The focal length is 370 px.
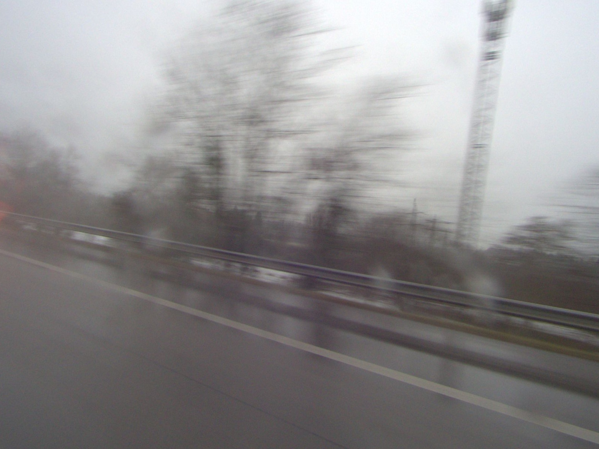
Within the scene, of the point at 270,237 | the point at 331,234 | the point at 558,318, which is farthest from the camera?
the point at 270,237

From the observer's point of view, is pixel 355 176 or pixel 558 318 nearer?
pixel 558 318

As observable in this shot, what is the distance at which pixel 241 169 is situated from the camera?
18.6 meters

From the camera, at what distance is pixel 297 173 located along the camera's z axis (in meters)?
14.7

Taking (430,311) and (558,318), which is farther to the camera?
(430,311)

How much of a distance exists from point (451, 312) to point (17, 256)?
11.2 metres

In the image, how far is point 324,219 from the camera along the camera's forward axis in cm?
1508

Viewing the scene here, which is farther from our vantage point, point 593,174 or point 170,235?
point 170,235

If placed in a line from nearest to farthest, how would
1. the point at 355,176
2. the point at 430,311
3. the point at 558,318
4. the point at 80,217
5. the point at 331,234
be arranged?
1. the point at 558,318
2. the point at 430,311
3. the point at 355,176
4. the point at 331,234
5. the point at 80,217

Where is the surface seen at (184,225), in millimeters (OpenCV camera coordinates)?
(-5645, 52, 18237)

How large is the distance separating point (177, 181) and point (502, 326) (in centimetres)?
1478

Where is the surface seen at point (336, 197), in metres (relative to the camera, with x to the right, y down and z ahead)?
(1.47, -1.03, 14.80)

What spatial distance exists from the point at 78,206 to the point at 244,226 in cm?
1827

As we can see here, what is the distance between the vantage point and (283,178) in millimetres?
17891

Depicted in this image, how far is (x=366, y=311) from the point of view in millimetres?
8613

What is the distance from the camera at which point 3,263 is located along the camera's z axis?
30.3 ft

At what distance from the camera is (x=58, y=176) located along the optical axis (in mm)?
32336

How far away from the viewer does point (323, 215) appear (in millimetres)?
14065

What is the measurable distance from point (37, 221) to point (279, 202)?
40.2 feet

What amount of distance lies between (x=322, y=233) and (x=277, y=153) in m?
3.51

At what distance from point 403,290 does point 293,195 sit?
953 centimetres

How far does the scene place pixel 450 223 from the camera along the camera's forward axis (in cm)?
1205

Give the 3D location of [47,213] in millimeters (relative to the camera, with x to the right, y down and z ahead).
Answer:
(-19165, -763, 28266)
